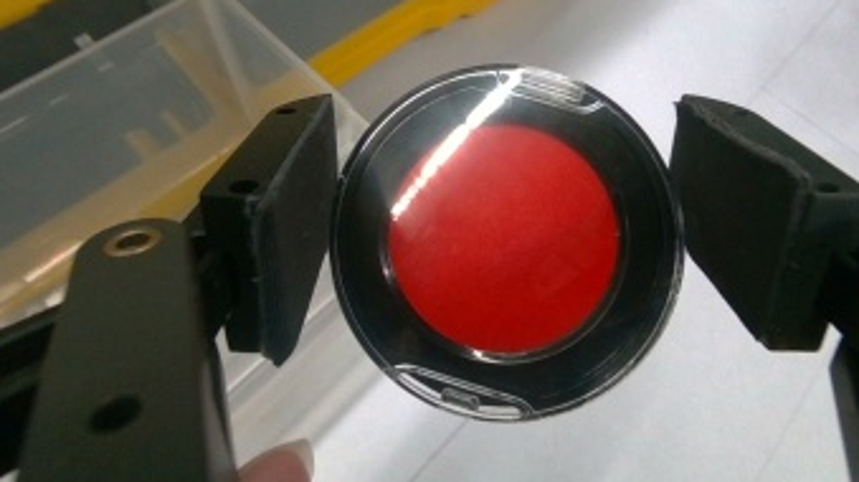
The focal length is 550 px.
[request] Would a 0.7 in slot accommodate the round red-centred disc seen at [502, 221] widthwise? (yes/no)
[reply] no
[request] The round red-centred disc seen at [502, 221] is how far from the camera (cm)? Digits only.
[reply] 8.6
